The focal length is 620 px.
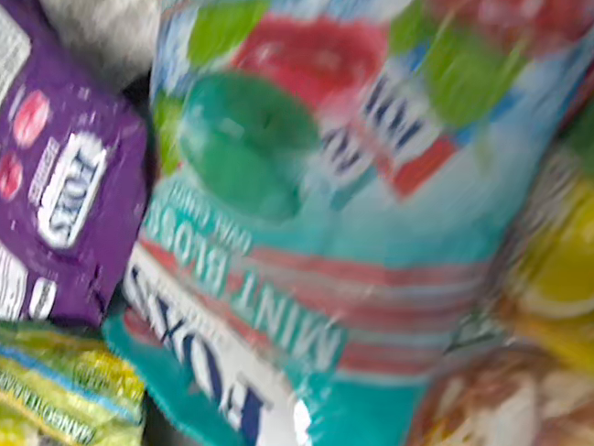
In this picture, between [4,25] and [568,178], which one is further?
[4,25]

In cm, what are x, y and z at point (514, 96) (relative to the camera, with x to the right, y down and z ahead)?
(3.8, -2.1, 12.4)

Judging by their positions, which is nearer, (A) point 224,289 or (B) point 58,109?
(A) point 224,289

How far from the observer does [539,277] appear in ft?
0.46

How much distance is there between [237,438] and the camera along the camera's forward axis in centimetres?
15.8

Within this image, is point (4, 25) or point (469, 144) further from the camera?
point (4, 25)

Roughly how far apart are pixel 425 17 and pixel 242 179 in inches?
2.04

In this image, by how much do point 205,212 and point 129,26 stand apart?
8.0cm

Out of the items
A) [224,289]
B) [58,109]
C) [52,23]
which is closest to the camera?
[224,289]

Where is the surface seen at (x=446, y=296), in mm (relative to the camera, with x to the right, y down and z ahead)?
(29, 14, 132)

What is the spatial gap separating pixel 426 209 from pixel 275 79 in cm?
5.2

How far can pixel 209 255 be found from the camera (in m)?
0.16

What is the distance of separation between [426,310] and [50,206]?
13.1 cm

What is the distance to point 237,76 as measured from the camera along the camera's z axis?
16.2 centimetres

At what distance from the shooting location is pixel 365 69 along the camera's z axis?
143 millimetres

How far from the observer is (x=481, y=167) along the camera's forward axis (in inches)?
4.96

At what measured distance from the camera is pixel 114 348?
0.20 m

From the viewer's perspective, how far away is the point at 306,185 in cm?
14.3

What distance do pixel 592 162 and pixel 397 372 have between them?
52mm

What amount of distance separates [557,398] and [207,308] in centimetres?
8.6

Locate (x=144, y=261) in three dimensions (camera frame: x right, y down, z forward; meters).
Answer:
(-0.048, 0.011, 0.184)

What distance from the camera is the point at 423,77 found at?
13.3 cm

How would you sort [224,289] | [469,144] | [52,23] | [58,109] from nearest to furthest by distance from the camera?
[469,144]
[224,289]
[58,109]
[52,23]
